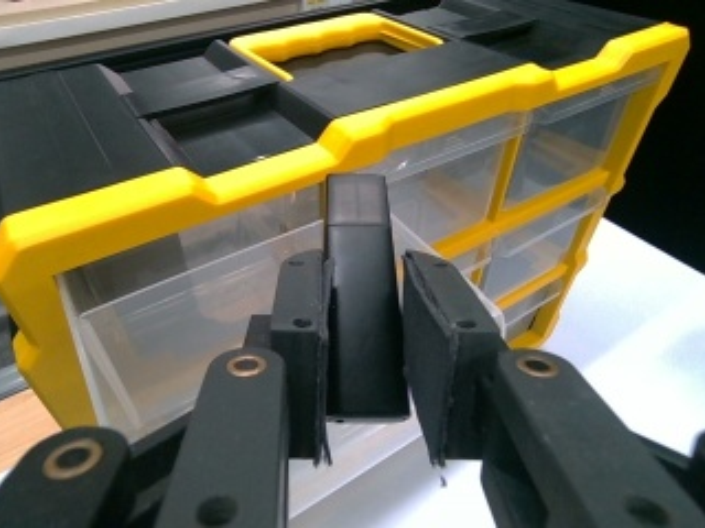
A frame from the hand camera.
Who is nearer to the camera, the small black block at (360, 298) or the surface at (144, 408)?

small black block at (360, 298)

